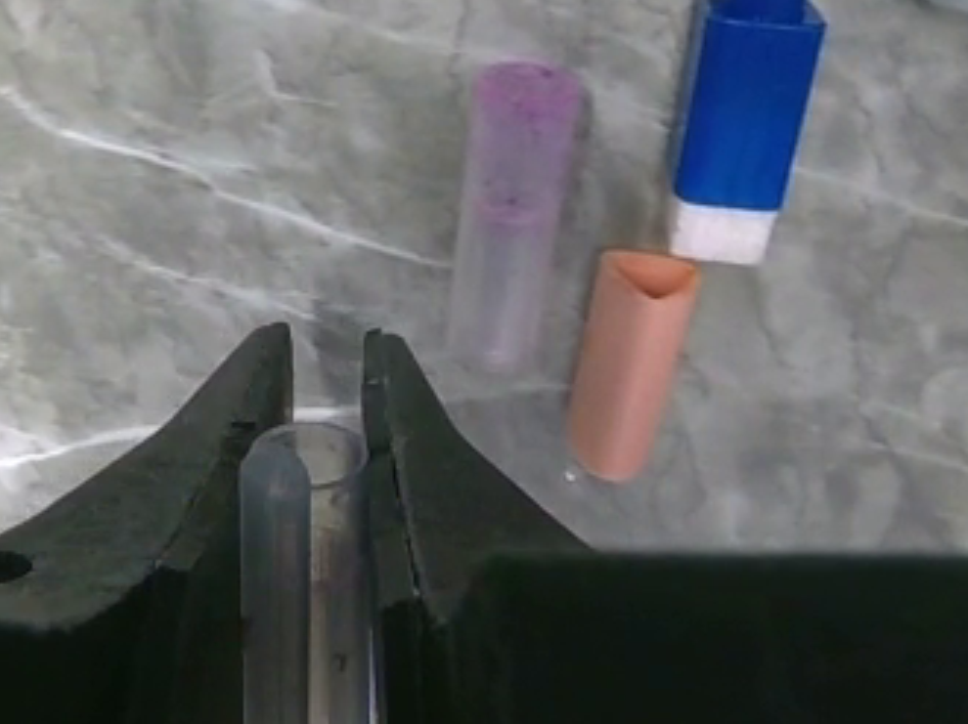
In the left-right direction, the purple cap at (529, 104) is displaced from the claw by 2.6 cm right.
The along-axis distance from the fingertips to the purple cap works out to 2.1 cm.
